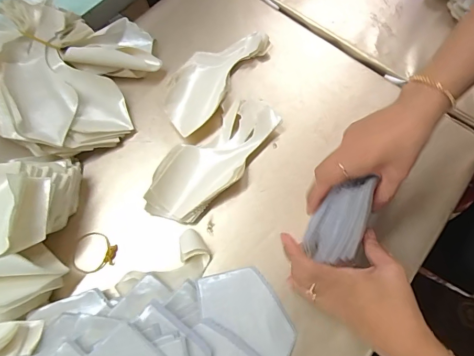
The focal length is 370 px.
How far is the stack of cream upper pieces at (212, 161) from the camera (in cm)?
47.1
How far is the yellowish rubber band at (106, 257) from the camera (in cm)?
42.6
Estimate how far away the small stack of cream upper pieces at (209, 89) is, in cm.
51.8
